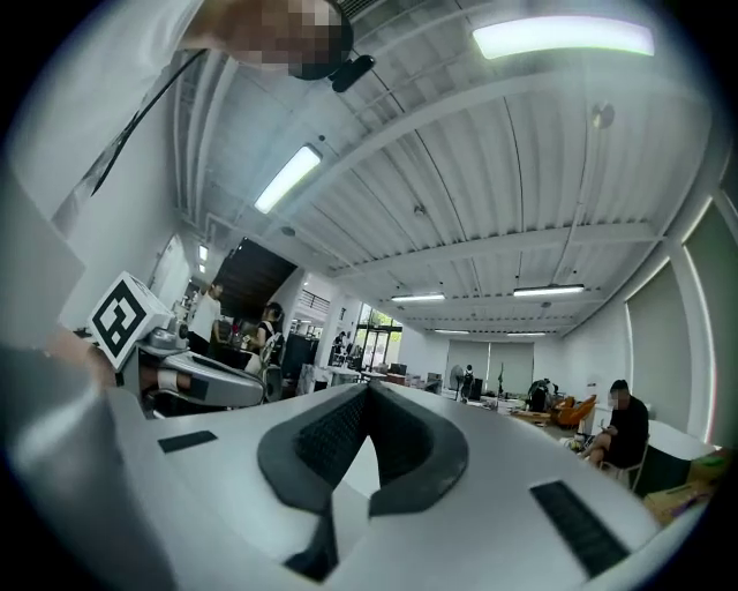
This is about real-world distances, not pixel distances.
the spot at pixel (315,268)–the spot at pixel (264,232) distance	123 cm
camera-nearest of the spot at pixel (505,272) and the spot at pixel (261,152)	the spot at pixel (261,152)
camera range to the spot at pixel (483,262)	243 cm
the spot at pixel (264,232) depth estimate	250 cm
range delta the spot at pixel (344,371) minus the spot at pixel (495,281)	107 cm
